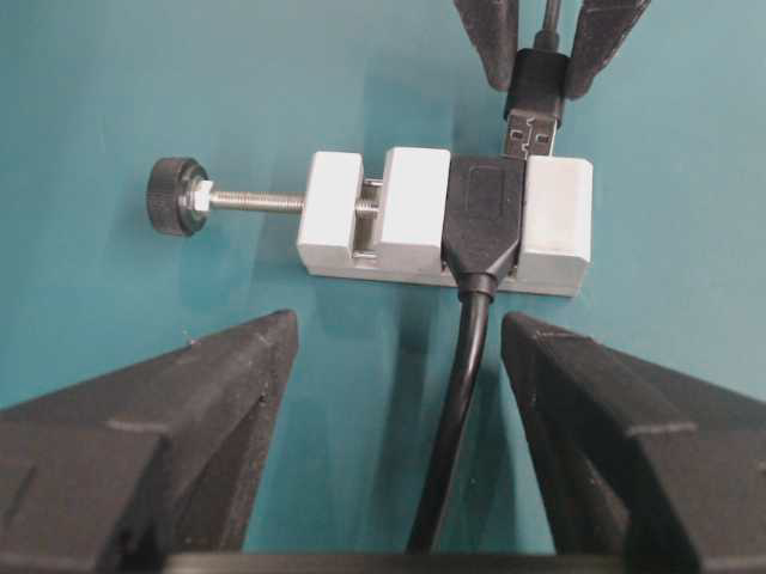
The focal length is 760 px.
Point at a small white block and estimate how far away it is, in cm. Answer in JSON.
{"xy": [328, 218], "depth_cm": 17.4}
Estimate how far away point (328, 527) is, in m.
0.164
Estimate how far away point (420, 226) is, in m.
0.168
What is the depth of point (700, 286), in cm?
18.2
